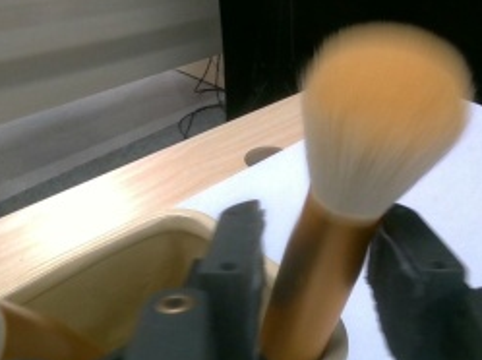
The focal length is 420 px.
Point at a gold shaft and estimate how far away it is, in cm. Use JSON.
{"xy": [328, 244], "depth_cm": 8.4}
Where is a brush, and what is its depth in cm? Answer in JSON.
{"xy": [388, 78], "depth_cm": 7.7}
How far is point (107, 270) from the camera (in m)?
0.134
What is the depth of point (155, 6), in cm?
140.9
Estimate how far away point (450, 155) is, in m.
0.398
